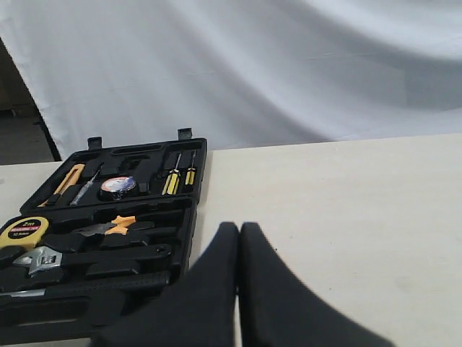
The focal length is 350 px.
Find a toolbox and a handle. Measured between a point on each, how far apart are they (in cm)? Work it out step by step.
Toolbox: pixel (97, 243), depth: about 46.0 cm
Handle: pixel (151, 281), depth: about 37.4 cm
Difference across the image: about 9.1 cm
Depth difference = 46.0 - 37.4 = 8.6 cm
Total distance = sqrt(difference across the image^2 + depth difference^2) = sqrt(9.1^2 + 8.6^2) = 12.5 cm
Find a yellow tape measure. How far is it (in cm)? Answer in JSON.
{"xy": [26, 231], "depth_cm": 48.1}
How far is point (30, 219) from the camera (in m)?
0.507
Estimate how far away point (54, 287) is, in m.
0.386
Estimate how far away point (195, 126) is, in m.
0.805
